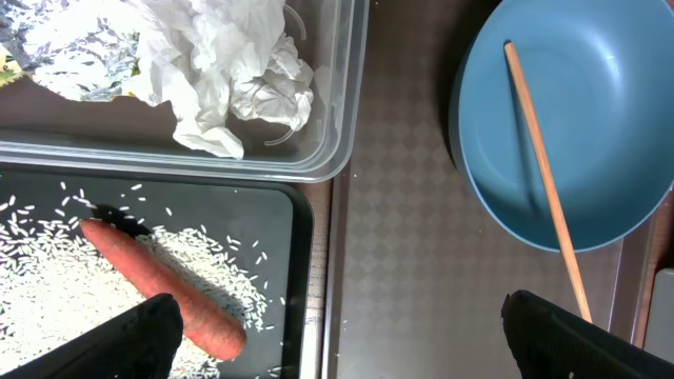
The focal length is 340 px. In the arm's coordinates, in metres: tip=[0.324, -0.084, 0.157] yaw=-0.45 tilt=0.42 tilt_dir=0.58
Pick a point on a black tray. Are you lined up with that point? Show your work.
Black tray: at (254, 211)
Where the gripper would land: (288, 214)
Offset right in the picture ≈ -0.025 m
Offset up in the picture ≈ 0.003 m
Picture right, in the arm's axes = (cos(yaw), sin(yaw)) = (cos(-0.45), sin(-0.45)) = (0.900, -0.435)
Picture up, in the arm's axes = (-sin(yaw), cos(yaw)) = (0.435, 0.900)
Move = offset right × picture right + offset up × picture up = -0.025 × (0.900, -0.435) + 0.003 × (0.435, 0.900) = (-0.021, 0.014) m
New position = tip + move = (0.324, -0.084) + (-0.021, 0.014) = (0.303, -0.070) m
Length of the move = √((-0.021)² + 0.014²) = 0.025 m
Lined up (within 0.02 m)? 0.025 ≥ 0.02, so no
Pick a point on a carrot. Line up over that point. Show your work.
Carrot: at (212, 326)
Where the gripper would land: (288, 214)
Offset right in the picture ≈ -0.053 m
Offset up in the picture ≈ -0.070 m
Picture right, in the arm's axes = (cos(yaw), sin(yaw)) = (cos(-0.45), sin(-0.45)) = (0.900, -0.435)
Picture up, in the arm's axes = (-sin(yaw), cos(yaw)) = (0.435, 0.900)
Move = offset right × picture right + offset up × picture up = -0.053 × (0.900, -0.435) + (-0.070) × (0.435, 0.900) = (-0.078, -0.040) m
New position = tip + move = (0.324, -0.084) + (-0.078, -0.040) = (0.246, -0.124) m
Length of the move = √((-0.078)² + (-0.040)²) = 0.088 m
Lined up before moving (within 0.02 m)? 0.088 ≥ 0.02, so no
